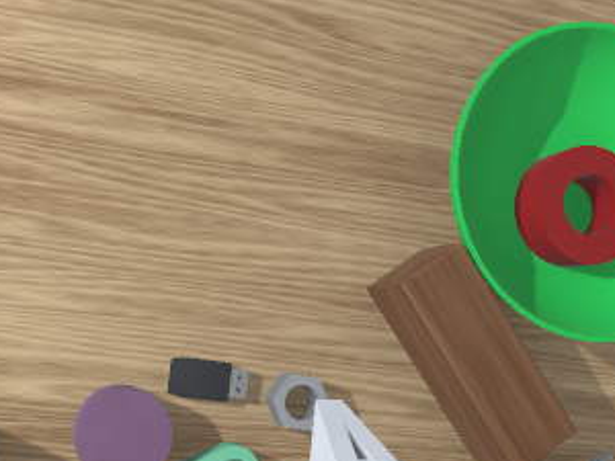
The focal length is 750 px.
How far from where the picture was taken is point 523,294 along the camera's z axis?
1.319 ft

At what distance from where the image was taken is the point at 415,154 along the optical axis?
40.9 cm

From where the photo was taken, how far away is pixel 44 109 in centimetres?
34.5

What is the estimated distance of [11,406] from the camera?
323mm

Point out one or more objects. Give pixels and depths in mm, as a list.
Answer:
- cap [121, 435]: 320 mm
- block [472, 359]: 360 mm
- nut [281, 392]: 354 mm
- plug [206, 380]: 348 mm

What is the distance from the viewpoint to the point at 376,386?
0.39m

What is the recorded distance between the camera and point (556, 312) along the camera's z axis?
40.2 cm

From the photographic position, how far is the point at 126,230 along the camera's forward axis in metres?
0.35
